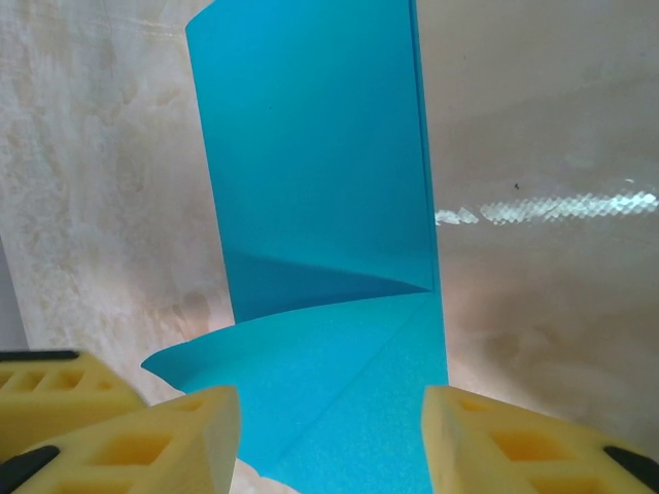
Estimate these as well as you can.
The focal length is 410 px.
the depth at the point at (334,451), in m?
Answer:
0.150 m
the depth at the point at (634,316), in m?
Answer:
0.080 m
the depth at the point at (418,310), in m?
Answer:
0.113 m
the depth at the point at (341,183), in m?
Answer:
0.124 m
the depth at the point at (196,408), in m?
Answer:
0.079 m
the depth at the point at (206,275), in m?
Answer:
0.187 m
